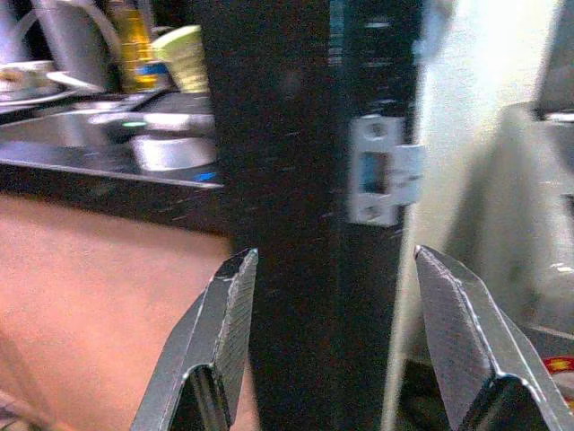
### What is the distance between the camera and the point at (63, 63)?
a. 41.0 cm b. 88.2 cm c. 189.7 cm
b. 88.2 cm

### Which sits closer to the camera, the point at (384, 27) or the black door post at (296, 180), in this frame?
a. the black door post at (296, 180) b. the point at (384, 27)
b. the point at (384, 27)

### Distance of the point at (499, 93) from the lens?
a. 260.3 cm b. 139.3 cm c. 74.5 cm
c. 74.5 cm

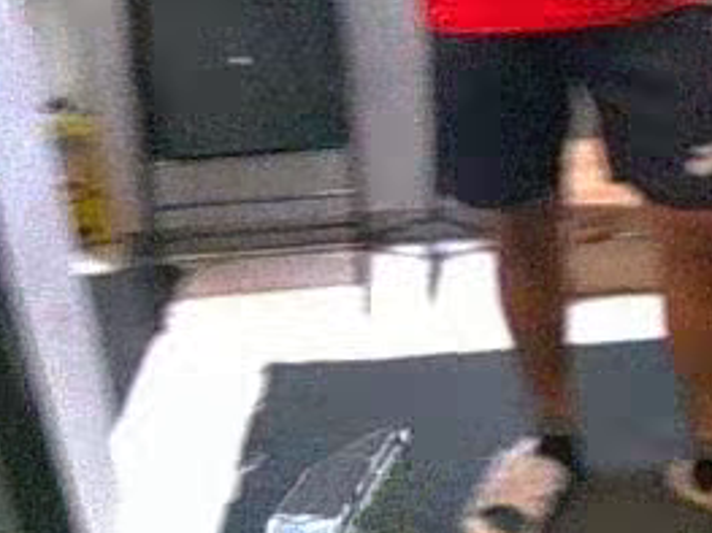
### What is the distance between the camera and the point at (675, 220)?
a. 126.4 cm b. 61.4 cm
a. 126.4 cm

### Which sits closer to the camera, the point at (507, 231) or the point at (9, 474), in this frame?
a. the point at (9, 474) b. the point at (507, 231)
a. the point at (9, 474)

### Distance of the point at (624, 106) from the lens?
a. 224.4 cm b. 37.8 cm c. 68.4 cm d. 123.9 cm
d. 123.9 cm

